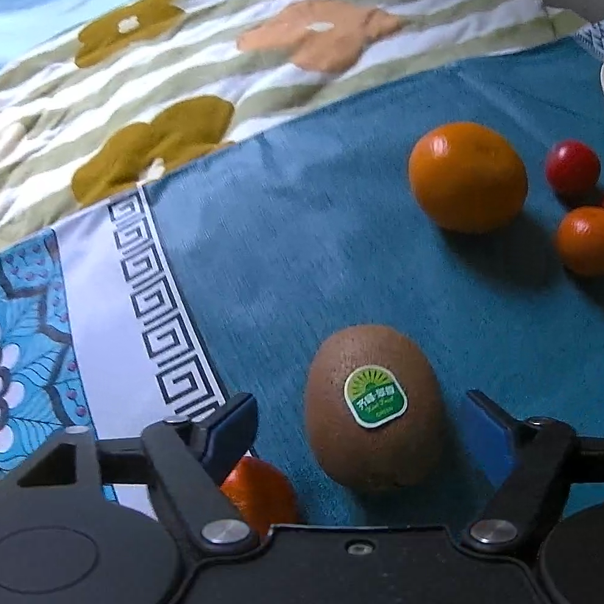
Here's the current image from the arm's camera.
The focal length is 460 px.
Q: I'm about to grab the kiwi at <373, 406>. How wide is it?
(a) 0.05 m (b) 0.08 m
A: a
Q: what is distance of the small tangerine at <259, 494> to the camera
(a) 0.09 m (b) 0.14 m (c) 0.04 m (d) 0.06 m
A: b
